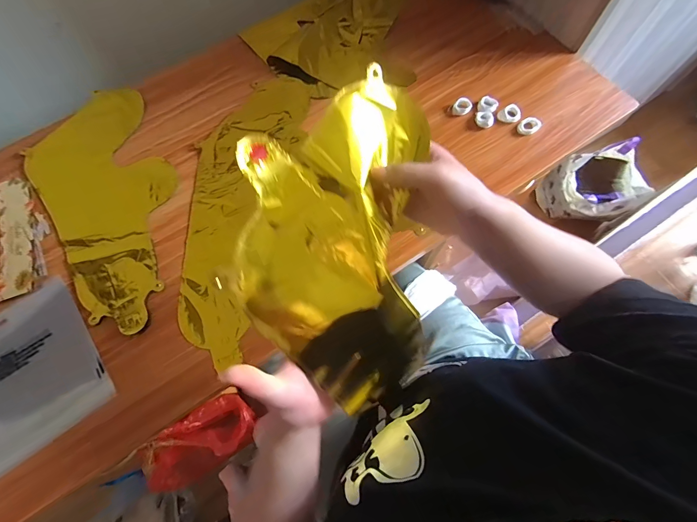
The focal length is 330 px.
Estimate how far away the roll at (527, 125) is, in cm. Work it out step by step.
Opposite edges: (517, 133), (541, 121)
Real size ~ 4.3 cm
Size in pixels = sqrt((541 - 517)**2 + (133 - 121)**2) = 27 px
Depth = focal length * real size / size in pixels = 330 * 4.3 / 27 = 52.6 cm
